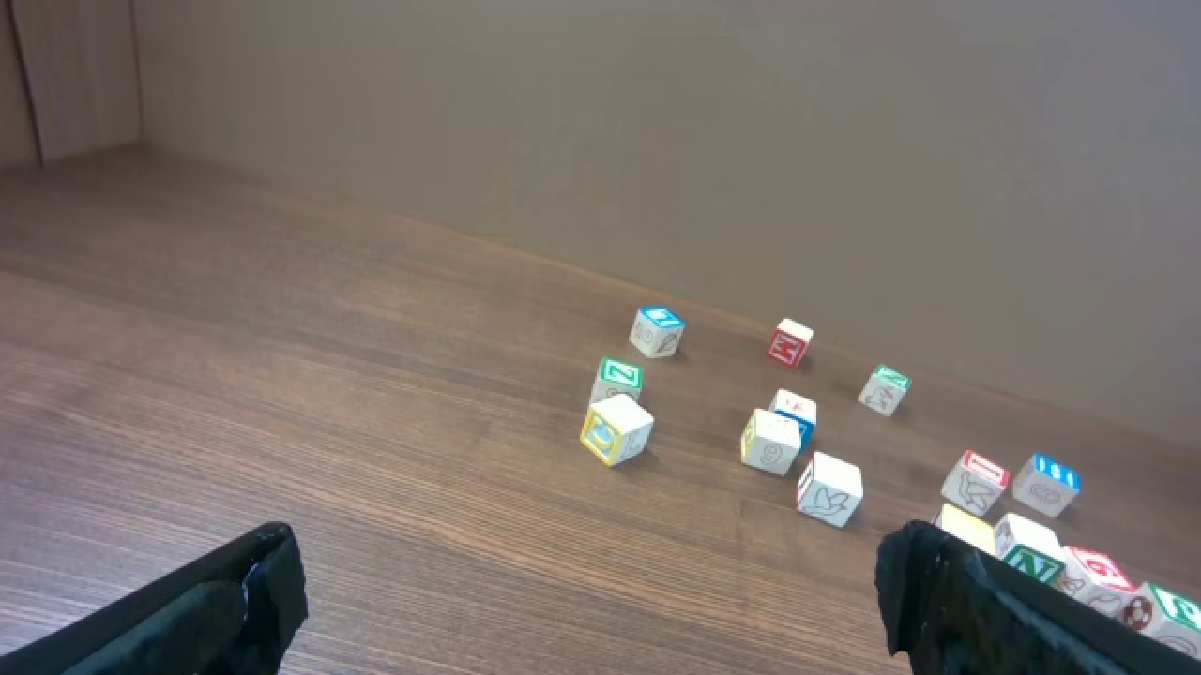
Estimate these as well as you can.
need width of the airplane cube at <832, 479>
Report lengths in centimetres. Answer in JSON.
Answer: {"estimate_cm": 3.6}
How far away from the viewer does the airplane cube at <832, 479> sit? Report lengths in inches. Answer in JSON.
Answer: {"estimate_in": 14.8}
